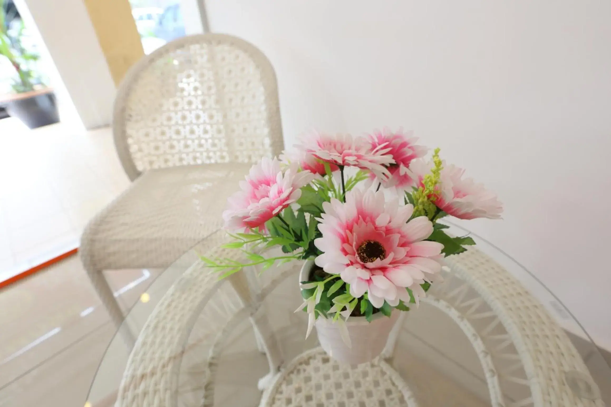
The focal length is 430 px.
**I want to know how far the white and pink flower located at (377, 247) is from the camera. Report lengths in centimeters. Roughly is fine. Number only.**
37

**Less than 60 cm from the camera: is that where the white wicker chair located at (181, 151) is? True or false?**
false

**Need depth of the artificial flower bouquet from the camera. Report lengths in centimeters. Roughly is fine. Number only.**
37

**Relative to the camera, is the spot at pixel (179, 94) farther off than the white flower pot located at (357, 332)? True or false?**
true

**what is distance between the white flower pot located at (357, 332) and the white and pink flower located at (377, 247)
Report lengths in centimeters. Roughly is fine. Number only.**
12

**Estimate how far the artificial flower bouquet located at (354, 221) lies from the spot at pixel (146, 105) in the physical scene. Report lengths in centimeters. Roughly is fine. Number only.**
72

**How far off is the spot at pixel (216, 112) from whoever took this picture? Report lengths in centimeters. Roughly is fine. Number only.**
96

**distance from camera to the spot at pixel (203, 51)? Report lengths in centimeters. Roughly is fine. Number only.**
93

